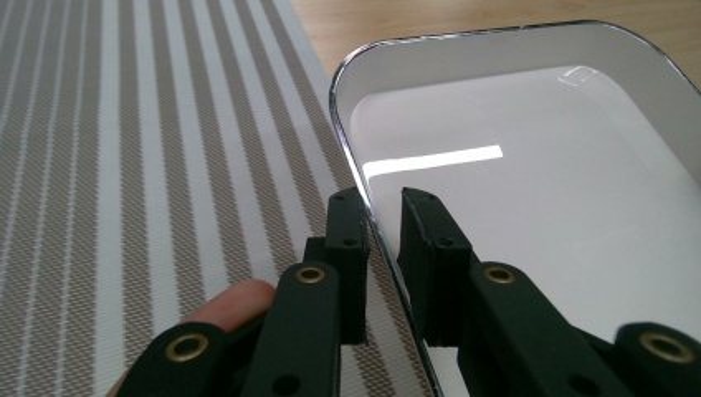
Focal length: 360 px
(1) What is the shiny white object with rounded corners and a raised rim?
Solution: A white tray
(2) From the camera's point of view, is pixel <144, 272> or the placemat located at <124, 166> farther away? Format: JSON
Solution: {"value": "placemat located at <124, 166>"}
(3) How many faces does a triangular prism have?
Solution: A triangular prism has five faces.
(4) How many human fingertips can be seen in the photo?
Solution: One human fingertip can be seen.
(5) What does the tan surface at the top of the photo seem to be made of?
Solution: It seems to be made of wood.
(6) Could you estimate how far pixel <152, 250> is from the camera? Measure in metres. Format: JSON
Solution: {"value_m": 0.175}
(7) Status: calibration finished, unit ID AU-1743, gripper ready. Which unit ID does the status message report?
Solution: The unit ID is AU-1743.
